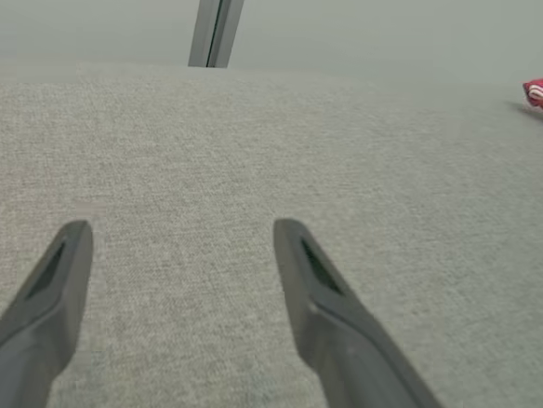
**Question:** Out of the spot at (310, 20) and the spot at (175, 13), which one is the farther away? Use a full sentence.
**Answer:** From the camera's viewpoint, the farther of the spot at (310, 20) and the spot at (175, 13) is the spot at (310, 20).

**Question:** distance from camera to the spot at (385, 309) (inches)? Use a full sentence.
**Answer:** Seen from the camera, the spot at (385, 309) lies at a depth of 6.9 inches.

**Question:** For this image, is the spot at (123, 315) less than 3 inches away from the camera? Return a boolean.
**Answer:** false

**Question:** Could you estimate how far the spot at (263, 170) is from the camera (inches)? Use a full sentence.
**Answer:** In camera coordinates, the spot at (263, 170) has a depth of 9.0 inches.

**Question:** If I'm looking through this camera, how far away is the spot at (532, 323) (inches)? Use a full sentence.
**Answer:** The spot at (532, 323) is at a depth of 7.6 inches.

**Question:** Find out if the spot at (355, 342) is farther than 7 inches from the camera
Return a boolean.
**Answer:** false

